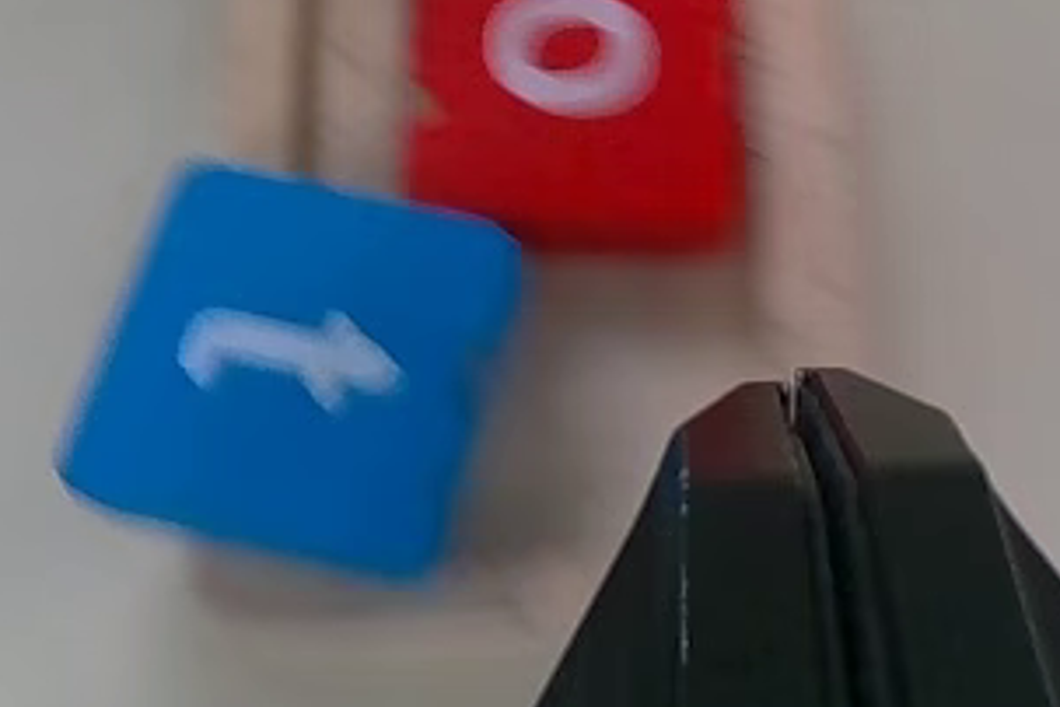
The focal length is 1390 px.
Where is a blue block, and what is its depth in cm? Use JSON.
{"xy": [281, 400], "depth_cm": 11.0}
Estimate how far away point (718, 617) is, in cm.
6.6
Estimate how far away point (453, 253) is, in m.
0.116
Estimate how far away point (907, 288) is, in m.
0.131
